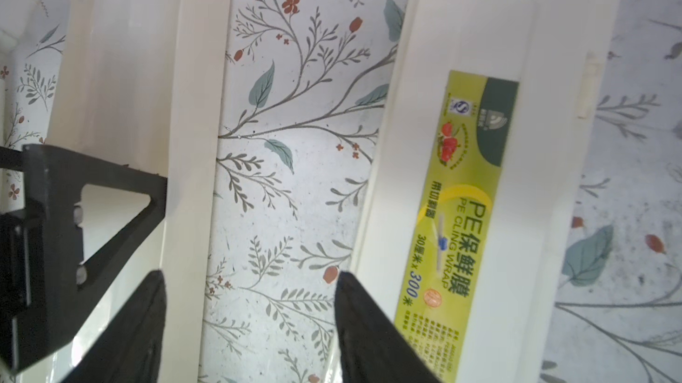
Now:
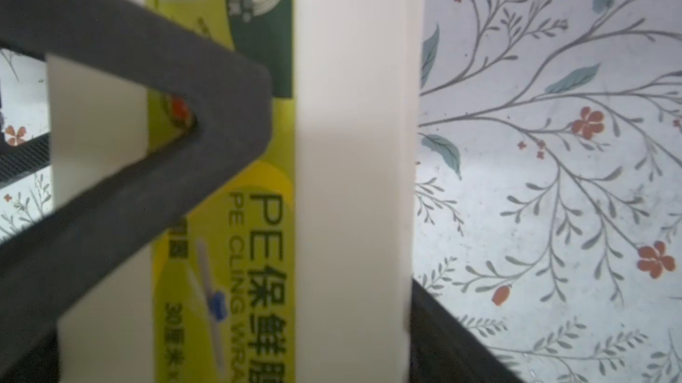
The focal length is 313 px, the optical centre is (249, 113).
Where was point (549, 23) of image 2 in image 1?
[355, 52]
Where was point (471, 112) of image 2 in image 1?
[299, 122]
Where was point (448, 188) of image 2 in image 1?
[284, 180]
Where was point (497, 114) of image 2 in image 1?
[318, 123]
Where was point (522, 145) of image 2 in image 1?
[339, 147]
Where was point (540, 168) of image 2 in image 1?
[356, 165]
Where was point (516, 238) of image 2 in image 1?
[339, 224]
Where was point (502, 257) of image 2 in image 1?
[329, 240]
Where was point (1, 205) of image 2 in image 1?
hidden
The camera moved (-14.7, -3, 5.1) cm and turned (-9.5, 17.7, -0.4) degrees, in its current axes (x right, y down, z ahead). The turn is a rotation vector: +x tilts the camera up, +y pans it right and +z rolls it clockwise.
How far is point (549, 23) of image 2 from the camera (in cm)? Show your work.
Same point in image 1: (355, 52)
Lens distortion: small
Corrected for the turn = (355, 52) rotated by (9.5, -17.7, 0.4) degrees = (257, 1)
Parallax in x = 257 - 549 = -292 px
Pixels from centre = 257 - 249 = 8 px
Depth = (focal length · move right - pixels from centre · move ahead) / parallax = (313 · (-14.7) - 8 · 5.1) / (-292) = (-4601.1 - 40.8) / (-292) = -4641.9 / (-292) = 15.9 cm
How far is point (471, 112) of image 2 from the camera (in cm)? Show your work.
Same point in image 1: (299, 122)
Lens distortion: small
Corrected for the turn = (299, 122) rotated by (9.5, -17.7, 0.4) degrees = (201, 69)
Parallax in x = 201 - 471 = -270 px
Pixels from centre = 201 - 249 = -48 px
Depth = (focal length · move right - pixels from centre · move ahead) / parallax = (313 · (-14.7) - (-48) · 5.1) / (-270) = (-4601.1 - (-244.8)) / (-270) = -4356.3 / (-270) = 16.1 cm
